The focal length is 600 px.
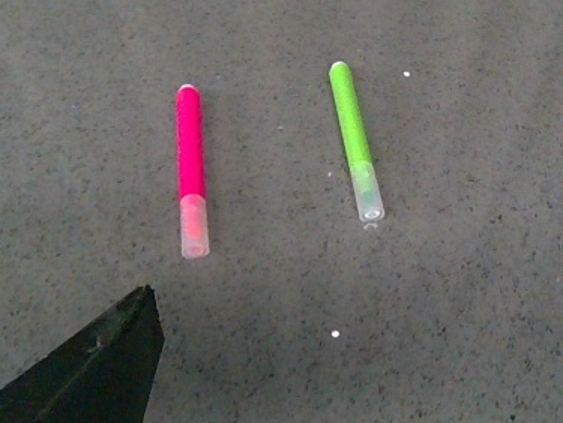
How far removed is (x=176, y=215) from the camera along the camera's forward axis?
0.368 m

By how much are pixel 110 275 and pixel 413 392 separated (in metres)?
0.176

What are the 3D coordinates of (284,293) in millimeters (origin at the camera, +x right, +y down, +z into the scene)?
(2, 45, 334)

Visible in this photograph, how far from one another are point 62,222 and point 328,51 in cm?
22.7

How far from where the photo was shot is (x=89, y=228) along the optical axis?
365 mm

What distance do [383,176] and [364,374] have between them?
130 millimetres

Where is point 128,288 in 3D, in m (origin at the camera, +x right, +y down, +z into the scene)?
(-0.083, 0.042, 0.341)

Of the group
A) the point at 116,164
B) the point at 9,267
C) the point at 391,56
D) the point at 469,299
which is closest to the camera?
the point at 469,299

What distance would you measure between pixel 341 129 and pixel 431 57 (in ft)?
0.370

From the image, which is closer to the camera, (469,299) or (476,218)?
(469,299)

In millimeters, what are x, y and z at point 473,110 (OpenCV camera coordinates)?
(138, -73, 413)

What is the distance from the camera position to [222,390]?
305 millimetres

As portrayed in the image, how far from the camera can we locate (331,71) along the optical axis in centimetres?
42.7

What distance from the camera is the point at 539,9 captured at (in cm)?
48.6

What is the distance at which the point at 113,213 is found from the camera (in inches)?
14.61

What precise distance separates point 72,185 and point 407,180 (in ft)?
0.687

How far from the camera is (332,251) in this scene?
34.9 cm

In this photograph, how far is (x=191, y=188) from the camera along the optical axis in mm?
365

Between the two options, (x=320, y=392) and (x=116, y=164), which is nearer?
(x=320, y=392)

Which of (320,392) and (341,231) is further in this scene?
(341,231)

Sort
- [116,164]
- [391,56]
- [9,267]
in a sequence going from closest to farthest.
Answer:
[9,267] < [116,164] < [391,56]

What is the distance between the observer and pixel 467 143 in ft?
1.291

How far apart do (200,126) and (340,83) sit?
102mm
